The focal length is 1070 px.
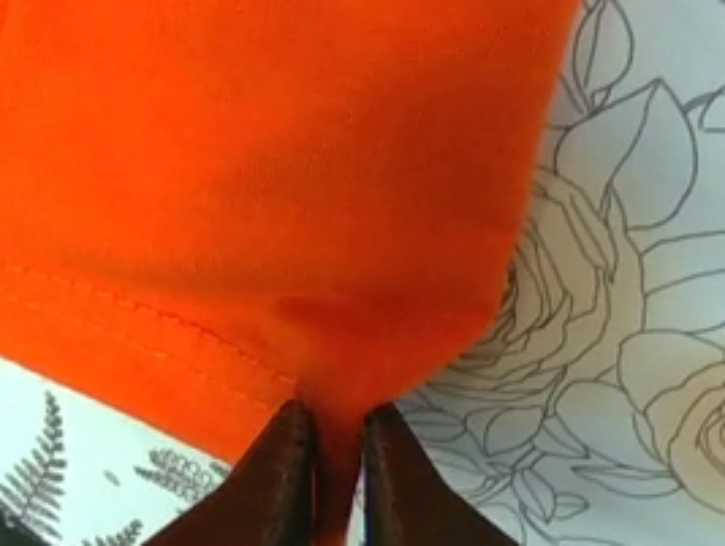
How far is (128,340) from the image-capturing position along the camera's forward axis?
15.8cm

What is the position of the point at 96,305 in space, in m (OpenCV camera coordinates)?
(-0.039, 0.005, 0.157)

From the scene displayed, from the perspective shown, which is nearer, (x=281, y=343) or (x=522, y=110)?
(x=522, y=110)

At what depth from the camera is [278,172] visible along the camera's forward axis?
132 millimetres

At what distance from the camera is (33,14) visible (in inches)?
5.30

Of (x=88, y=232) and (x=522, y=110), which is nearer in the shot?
(x=522, y=110)

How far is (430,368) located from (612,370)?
0.90 inches

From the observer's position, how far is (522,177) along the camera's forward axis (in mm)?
124

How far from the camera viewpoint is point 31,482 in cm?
19.5

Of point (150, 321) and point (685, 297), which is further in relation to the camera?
point (150, 321)

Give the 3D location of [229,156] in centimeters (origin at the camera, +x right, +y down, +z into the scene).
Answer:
(-1.7, -1.4, 13.3)

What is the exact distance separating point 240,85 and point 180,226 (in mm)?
22

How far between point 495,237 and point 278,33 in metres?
0.035

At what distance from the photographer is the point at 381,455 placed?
0.121 meters

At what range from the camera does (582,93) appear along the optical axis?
118 millimetres

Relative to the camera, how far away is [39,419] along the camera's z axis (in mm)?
184

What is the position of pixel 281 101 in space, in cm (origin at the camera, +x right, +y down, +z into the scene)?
(-1.0, -2.0, 12.8)

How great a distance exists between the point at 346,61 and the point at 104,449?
3.56 inches

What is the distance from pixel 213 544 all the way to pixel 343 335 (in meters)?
0.050

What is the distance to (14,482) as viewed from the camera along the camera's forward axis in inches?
7.74
